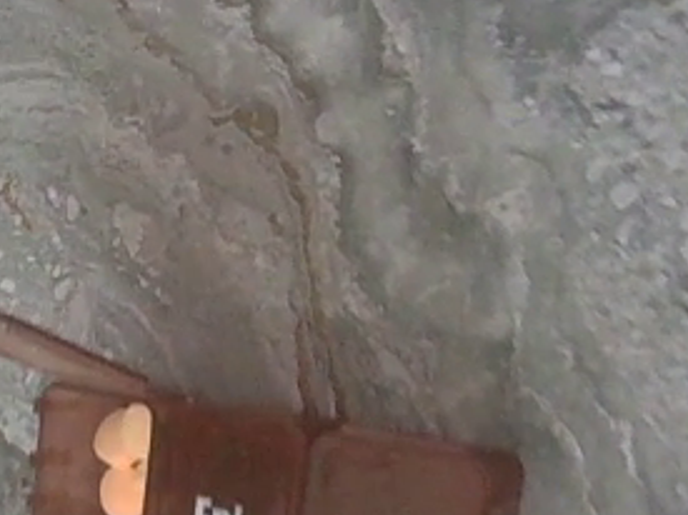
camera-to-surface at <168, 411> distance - 6.3 in
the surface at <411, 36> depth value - 6.7 in
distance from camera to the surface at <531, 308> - 6.2 in
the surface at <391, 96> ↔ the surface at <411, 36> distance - 0.4 in
